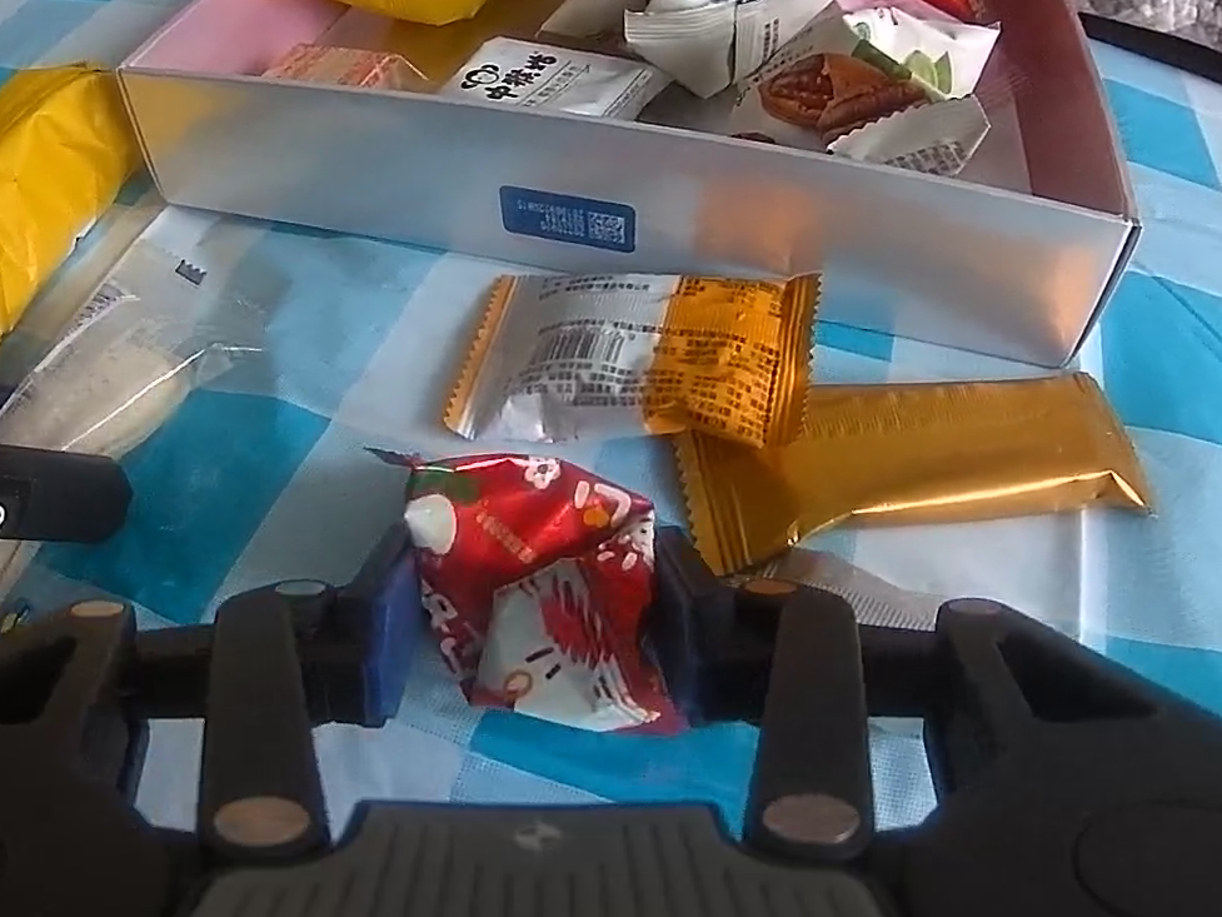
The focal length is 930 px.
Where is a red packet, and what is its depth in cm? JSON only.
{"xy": [530, 552], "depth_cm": 12.6}
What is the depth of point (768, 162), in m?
0.184
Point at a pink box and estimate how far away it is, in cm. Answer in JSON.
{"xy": [1003, 258], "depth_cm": 18.1}
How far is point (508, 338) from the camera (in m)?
0.206
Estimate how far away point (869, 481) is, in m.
0.167
